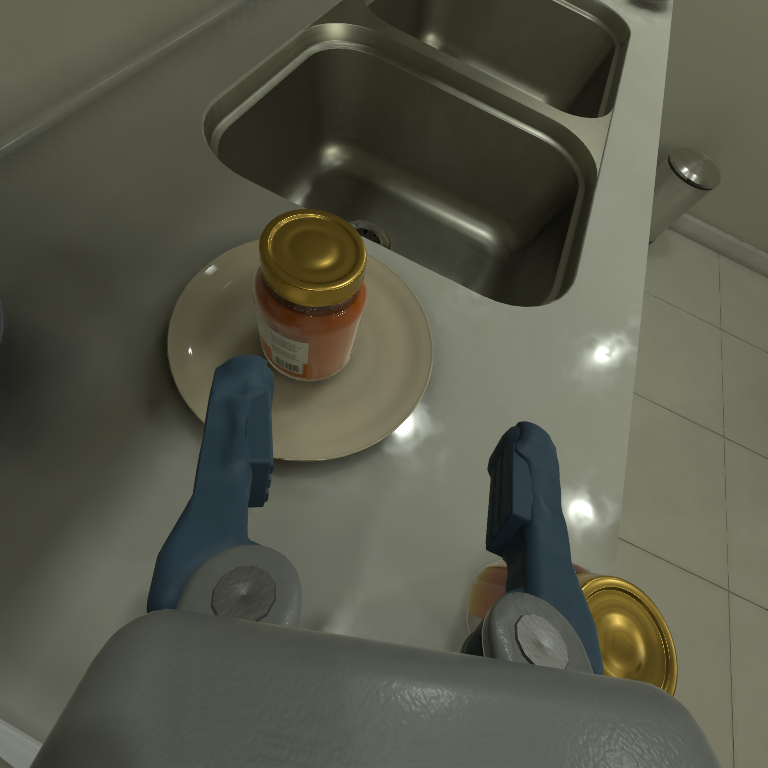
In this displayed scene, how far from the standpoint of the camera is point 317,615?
0.772 ft

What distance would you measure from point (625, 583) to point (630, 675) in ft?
0.12

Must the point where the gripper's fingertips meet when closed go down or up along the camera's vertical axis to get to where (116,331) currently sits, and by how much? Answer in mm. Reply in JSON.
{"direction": "up", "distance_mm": 49}

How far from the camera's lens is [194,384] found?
0.26 m

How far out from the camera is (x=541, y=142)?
22.14 inches

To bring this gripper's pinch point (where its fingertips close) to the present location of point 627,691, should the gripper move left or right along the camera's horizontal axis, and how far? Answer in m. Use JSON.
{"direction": "right", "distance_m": 0.029}

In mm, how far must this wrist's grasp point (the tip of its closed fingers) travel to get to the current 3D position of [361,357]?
190

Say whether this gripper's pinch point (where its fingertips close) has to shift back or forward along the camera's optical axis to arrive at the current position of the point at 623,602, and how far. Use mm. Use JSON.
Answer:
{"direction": "forward", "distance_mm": 57}

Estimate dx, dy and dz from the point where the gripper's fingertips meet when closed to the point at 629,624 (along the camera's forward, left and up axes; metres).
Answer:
(0.054, -0.114, -0.102)

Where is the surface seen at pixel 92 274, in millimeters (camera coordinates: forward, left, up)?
(295, 228, 86)

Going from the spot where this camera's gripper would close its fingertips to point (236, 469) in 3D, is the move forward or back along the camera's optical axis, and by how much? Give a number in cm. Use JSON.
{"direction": "back", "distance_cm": 4.4}

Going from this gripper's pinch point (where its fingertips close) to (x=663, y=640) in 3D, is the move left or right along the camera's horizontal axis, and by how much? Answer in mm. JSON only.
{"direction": "right", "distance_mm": 129}

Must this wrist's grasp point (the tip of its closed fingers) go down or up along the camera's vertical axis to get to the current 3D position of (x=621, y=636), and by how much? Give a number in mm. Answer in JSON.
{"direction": "down", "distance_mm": 105}

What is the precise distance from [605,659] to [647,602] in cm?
3.6

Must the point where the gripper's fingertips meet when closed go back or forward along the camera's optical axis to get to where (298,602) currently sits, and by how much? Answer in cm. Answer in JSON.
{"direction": "back", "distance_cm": 6.3}

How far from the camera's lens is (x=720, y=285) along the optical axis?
6.461 ft

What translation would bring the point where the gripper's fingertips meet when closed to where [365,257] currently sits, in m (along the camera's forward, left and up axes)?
(0.091, 0.012, 0.082)

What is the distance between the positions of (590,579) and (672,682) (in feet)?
0.17

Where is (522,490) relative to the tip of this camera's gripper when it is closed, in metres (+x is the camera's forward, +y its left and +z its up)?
(-0.025, -0.034, -0.017)

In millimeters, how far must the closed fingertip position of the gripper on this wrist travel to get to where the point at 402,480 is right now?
171
